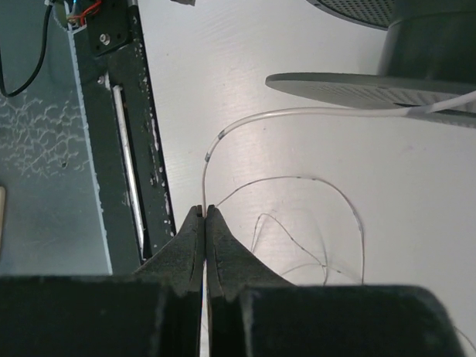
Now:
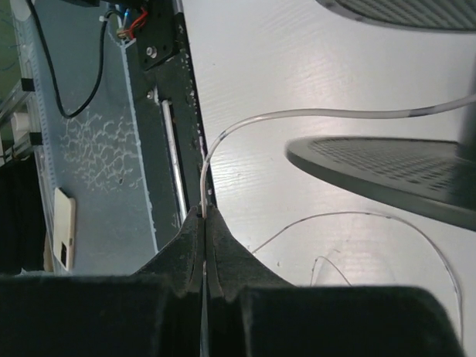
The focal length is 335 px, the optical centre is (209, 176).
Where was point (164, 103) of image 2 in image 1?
[116, 88]
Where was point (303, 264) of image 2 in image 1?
[247, 224]
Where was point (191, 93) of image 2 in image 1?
[144, 80]
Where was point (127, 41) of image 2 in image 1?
[75, 27]
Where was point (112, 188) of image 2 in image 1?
[53, 172]
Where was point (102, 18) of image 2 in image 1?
[47, 2]
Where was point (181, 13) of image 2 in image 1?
[135, 6]
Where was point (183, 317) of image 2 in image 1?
on the gripper
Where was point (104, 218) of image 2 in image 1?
[42, 204]
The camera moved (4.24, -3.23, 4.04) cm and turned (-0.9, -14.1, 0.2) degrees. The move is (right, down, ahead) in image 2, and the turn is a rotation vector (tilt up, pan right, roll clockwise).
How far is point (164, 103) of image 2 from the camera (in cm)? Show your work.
Same point in image 1: (116, 88)
Lens distortion: small
Without the rotation = (116, 88) rotated by (0.9, 14.1, -0.2) degrees = (200, 86)
Shift in x = 200 - 164 = 36 px
Pixels from centre = 200 - 209 = -9 px
Depth = (focal length * move right - pixels from centre * move ahead) / shift = (335 * 4.24 - (-9) * 4.04) / 36 = (1420.4 - (-36.36)) / 36 = 1456.76 / 36 = 40.5 cm
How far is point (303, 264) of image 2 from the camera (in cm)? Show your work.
Same point in image 1: (247, 224)
Lens distortion: small
Without the rotation = (247, 224) rotated by (0.9, 14.1, -0.2) degrees = (335, 221)
Shift in y = 221 - 264 = -43 px
Pixels from centre = 221 - 176 = 45 px
Depth = (focal length * move down - pixels from centre * move ahead) / shift = (335 * (-3.23) - 45 * 4.04) / (-43) = (-1082.05 - 181.8) / (-43) = -1263.85 / (-43) = 29.4 cm
